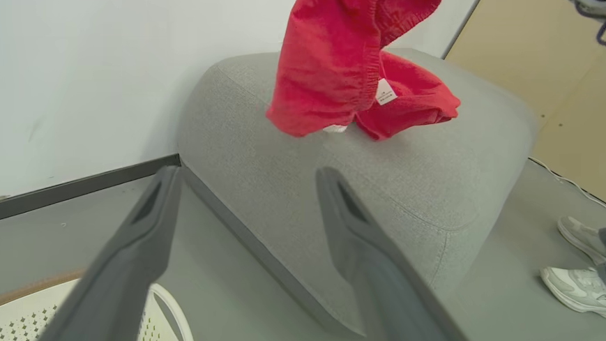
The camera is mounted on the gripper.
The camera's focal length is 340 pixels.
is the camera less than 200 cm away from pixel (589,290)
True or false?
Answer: True
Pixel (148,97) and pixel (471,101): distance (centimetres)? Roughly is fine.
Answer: 75
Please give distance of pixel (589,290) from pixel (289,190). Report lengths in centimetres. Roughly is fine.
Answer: 93
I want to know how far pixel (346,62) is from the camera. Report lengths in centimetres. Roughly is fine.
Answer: 32
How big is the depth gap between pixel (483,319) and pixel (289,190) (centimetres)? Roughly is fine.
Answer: 34
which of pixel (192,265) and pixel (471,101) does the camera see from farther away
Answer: pixel (471,101)
